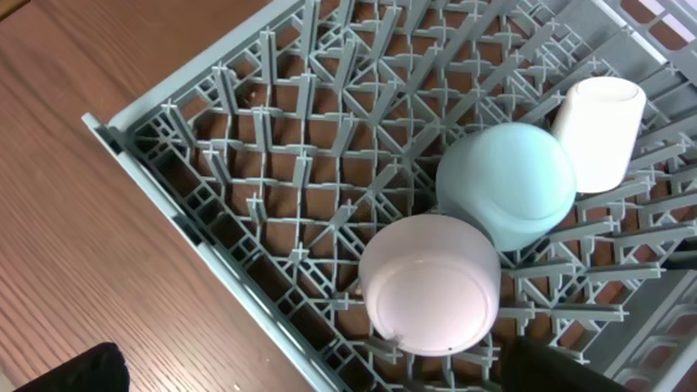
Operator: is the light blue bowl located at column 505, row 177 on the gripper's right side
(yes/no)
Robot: Yes.
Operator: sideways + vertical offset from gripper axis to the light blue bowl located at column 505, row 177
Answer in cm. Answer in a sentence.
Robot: The in-plane displacement from the gripper axis to the light blue bowl located at column 505, row 177 amounts to 16 centimeters right and 4 centimeters down.
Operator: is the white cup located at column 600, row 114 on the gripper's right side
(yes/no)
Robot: Yes.
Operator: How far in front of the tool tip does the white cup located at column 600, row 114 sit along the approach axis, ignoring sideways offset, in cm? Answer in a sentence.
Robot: Only counting the approach direction, the white cup located at column 600, row 114 is forward of the fingertip plane by 27 centimeters.
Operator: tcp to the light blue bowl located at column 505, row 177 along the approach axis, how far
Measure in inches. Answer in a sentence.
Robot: In the pointing direction, the distance still to close between the jaws and the light blue bowl located at column 505, row 177 is 10 inches.
